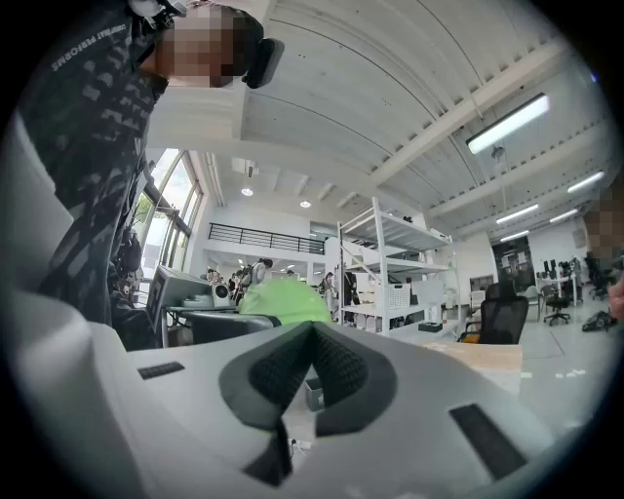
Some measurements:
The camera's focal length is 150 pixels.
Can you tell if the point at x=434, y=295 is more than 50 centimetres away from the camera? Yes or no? Yes
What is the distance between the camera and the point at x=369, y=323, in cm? 123 centimetres
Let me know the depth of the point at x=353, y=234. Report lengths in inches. 70 inches
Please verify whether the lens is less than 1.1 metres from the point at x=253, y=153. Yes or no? No
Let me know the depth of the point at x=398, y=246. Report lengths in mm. 2199 millimetres
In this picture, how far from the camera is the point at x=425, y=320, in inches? 85 inches
